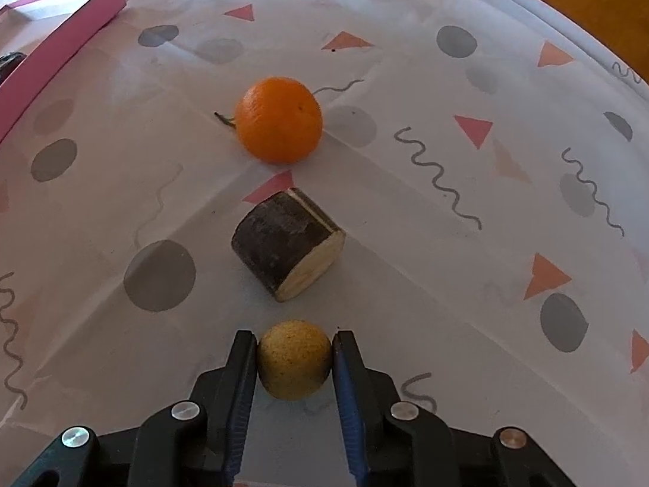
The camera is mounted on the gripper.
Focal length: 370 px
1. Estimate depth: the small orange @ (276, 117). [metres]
Roughly 0.147 m from the viewpoint.
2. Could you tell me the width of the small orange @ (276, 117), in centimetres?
I'd say 3.9 cm.
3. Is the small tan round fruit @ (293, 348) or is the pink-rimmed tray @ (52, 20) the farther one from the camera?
My answer is the pink-rimmed tray.
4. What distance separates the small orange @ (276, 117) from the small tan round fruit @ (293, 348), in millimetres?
That's roughly 93 mm.
